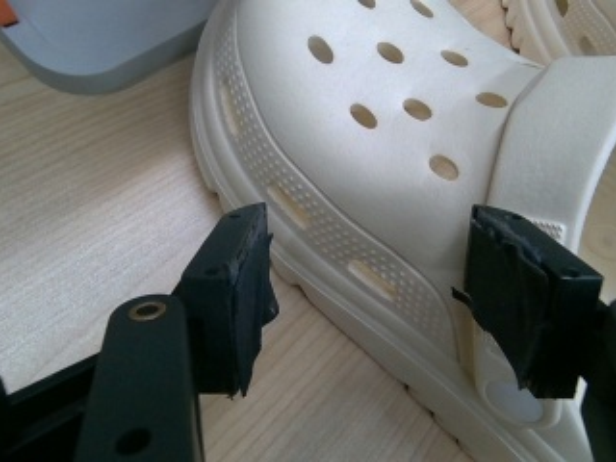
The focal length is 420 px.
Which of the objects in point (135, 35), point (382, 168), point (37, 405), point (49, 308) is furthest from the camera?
point (135, 35)

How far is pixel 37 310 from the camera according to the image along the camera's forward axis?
0.139 metres

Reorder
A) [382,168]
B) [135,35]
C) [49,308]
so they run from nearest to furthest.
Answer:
1. [382,168]
2. [49,308]
3. [135,35]

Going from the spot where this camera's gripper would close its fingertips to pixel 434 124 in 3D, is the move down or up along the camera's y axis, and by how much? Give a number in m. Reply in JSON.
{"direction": "up", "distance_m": 0.033}

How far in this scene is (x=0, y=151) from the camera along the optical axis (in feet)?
0.491

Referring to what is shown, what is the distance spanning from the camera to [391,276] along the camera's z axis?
0.127m

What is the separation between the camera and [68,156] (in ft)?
0.510

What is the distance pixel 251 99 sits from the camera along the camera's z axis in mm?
130

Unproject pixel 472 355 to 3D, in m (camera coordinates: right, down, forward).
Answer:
(0.048, 0.036, 0.118)

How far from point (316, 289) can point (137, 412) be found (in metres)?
0.100

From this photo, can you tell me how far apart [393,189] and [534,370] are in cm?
6.0

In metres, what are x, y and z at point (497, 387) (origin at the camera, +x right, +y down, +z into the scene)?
(0.050, 0.041, 0.107)

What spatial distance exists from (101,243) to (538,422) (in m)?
0.146

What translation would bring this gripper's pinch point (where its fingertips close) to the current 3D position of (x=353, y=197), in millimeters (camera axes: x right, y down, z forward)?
(-2, -12, 11)

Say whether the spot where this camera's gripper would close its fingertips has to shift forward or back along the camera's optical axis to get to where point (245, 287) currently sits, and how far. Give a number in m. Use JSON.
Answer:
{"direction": "back", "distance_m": 0.031}

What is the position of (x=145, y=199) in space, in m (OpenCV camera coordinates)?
(-0.061, -0.012, 0.159)

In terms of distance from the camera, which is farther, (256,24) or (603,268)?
(603,268)

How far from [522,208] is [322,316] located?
0.093 metres

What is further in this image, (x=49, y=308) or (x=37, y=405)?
(x=49, y=308)

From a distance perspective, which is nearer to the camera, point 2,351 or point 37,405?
point 37,405

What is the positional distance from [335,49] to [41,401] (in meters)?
0.113

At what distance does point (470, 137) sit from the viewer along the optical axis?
114 millimetres

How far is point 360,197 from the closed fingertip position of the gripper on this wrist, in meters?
0.015

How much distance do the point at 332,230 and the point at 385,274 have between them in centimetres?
2.2

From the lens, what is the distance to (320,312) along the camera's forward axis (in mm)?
166

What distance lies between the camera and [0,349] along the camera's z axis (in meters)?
0.133

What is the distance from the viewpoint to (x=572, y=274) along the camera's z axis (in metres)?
0.066
